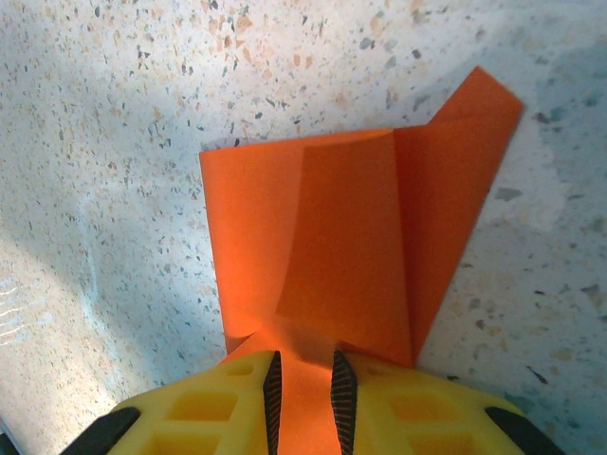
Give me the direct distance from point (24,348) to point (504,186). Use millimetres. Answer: ~367 millimetres
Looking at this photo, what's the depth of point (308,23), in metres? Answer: The depth is 0.077 metres.
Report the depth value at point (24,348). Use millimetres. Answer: Roughly 298 millimetres from the viewpoint.
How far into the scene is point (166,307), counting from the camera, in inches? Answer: Estimated at 5.5 inches.
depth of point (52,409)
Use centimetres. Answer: About 28.6 centimetres.
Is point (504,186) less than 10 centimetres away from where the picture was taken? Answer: yes
